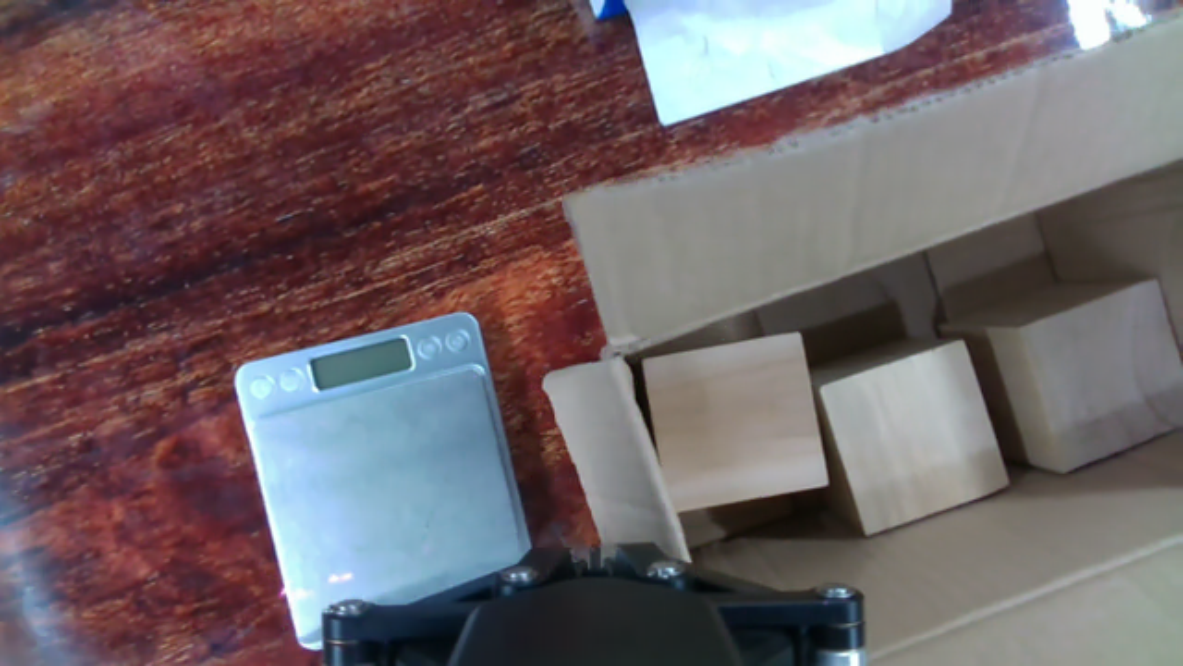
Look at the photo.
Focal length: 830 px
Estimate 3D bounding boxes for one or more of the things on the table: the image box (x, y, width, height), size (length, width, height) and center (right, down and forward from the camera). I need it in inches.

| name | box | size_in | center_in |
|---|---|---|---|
| silver digital scale | [235, 313, 296, 336] | [4.6, 4.1, 0.7] | [-3.5, 2.3, 14.4] |

